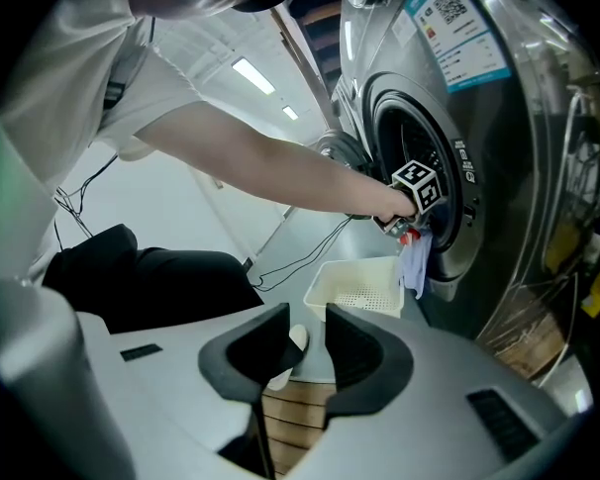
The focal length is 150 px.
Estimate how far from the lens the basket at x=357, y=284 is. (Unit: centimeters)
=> Its depth is about 67.0 centimeters.
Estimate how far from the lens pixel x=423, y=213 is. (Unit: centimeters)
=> Its depth is about 25.7 centimeters.
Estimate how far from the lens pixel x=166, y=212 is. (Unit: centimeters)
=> Its depth is about 86.4 centimeters.
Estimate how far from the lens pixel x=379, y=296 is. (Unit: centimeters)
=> Its depth is about 57.8 centimeters.
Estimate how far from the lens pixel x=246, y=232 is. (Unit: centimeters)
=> Its depth is about 156.3 centimeters.
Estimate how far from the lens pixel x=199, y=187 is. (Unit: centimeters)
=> Its depth is about 116.1 centimeters.
